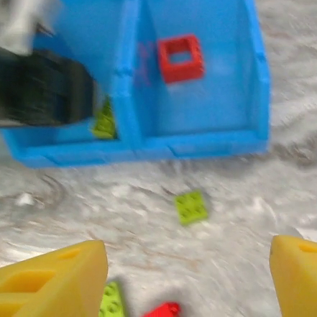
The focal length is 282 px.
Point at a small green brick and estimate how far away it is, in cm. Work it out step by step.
Location: (191, 207)
Opposite edges: (186, 193), (195, 222)
Apparent size = sqrt((195 - 186)**2 + (222 - 193)**2) = 30 px
Physical size ~ 3.4 cm
Distance from the camera = focal length * physical size / apparent size = 282 * 3.4 / 30 = 32.0 cm
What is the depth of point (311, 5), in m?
0.47
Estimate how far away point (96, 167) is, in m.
0.38
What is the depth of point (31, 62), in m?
0.22
